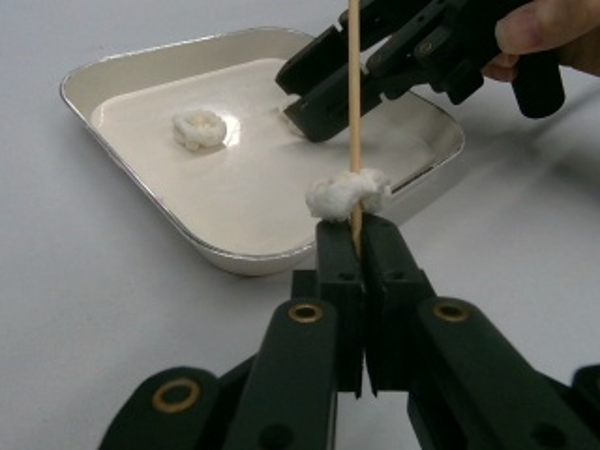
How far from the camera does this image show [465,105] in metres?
0.256

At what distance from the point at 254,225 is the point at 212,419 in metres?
0.108

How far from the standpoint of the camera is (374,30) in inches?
8.08

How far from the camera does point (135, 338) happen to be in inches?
4.82

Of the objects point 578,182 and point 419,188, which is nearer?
point 419,188

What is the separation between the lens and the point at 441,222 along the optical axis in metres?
0.177

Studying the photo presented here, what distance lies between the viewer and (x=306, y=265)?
0.492 ft

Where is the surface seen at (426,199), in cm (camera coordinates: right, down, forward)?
(5.8, -1.2, 18.6)

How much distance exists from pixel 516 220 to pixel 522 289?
0.137 ft

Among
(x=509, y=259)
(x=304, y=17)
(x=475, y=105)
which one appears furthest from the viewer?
(x=304, y=17)

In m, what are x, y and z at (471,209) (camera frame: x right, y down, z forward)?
(0.079, -0.007, 0.185)

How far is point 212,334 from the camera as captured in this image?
126 millimetres

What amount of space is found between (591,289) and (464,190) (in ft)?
0.220

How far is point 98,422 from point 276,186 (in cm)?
10.6

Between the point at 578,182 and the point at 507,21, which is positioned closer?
the point at 507,21

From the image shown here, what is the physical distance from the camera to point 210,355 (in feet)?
0.400

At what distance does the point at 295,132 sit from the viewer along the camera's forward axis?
203 millimetres
